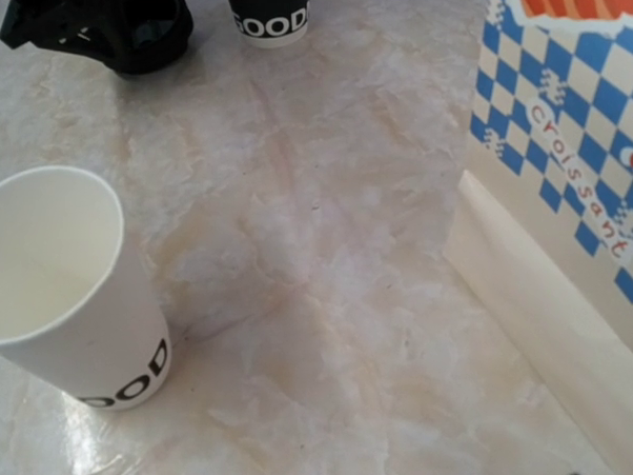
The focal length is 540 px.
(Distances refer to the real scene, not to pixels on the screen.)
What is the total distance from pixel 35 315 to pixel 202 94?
0.771 feet

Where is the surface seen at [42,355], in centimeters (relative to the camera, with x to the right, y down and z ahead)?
(-10.4, 4.5, 18.9)

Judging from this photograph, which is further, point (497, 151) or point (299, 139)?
point (299, 139)

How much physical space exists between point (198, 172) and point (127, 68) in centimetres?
13.5

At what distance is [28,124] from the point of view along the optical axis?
1.382 ft

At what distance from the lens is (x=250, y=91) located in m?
0.417

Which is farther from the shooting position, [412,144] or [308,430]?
[412,144]

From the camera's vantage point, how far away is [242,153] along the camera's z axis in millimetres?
377

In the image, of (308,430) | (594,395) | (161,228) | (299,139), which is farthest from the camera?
(299,139)

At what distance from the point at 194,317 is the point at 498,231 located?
173mm

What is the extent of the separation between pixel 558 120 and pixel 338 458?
18.1 cm

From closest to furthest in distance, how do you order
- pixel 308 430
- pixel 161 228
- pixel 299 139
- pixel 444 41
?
pixel 308 430 < pixel 161 228 < pixel 299 139 < pixel 444 41

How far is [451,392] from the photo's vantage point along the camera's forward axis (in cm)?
26.4

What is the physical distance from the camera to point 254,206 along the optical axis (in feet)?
1.137

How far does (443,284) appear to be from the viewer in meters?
0.302

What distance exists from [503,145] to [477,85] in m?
0.027

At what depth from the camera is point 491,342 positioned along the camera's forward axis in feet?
0.913

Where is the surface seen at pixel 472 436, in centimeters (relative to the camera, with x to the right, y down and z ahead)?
(7.7, 9.8, 25.0)

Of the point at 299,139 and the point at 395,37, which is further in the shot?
the point at 395,37

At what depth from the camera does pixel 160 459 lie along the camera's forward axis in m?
0.254

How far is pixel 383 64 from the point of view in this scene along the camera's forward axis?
0.426 meters

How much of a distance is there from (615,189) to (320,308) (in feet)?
0.578

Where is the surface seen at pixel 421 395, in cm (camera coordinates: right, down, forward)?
(5.3, 8.0, 26.5)
